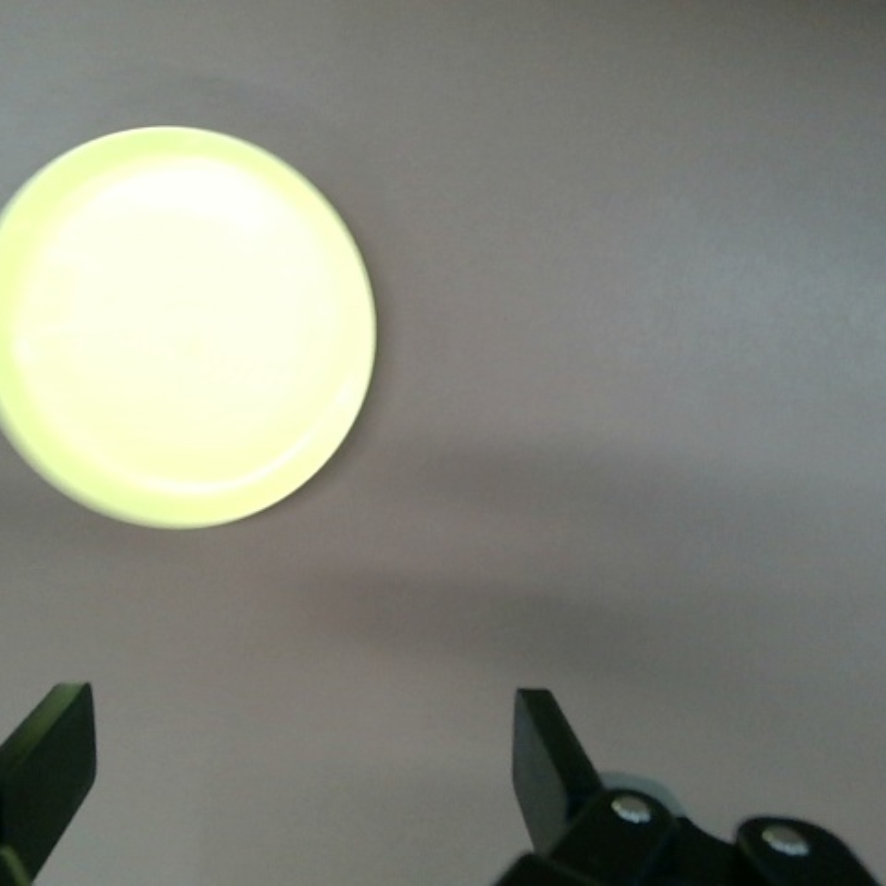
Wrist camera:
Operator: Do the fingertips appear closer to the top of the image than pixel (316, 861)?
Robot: yes
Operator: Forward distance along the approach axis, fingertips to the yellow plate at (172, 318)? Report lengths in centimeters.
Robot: 20cm
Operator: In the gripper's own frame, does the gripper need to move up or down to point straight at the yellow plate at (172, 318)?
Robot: up
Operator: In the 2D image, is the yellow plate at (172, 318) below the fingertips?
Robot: no
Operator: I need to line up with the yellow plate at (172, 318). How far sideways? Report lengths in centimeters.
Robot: 8cm to the left
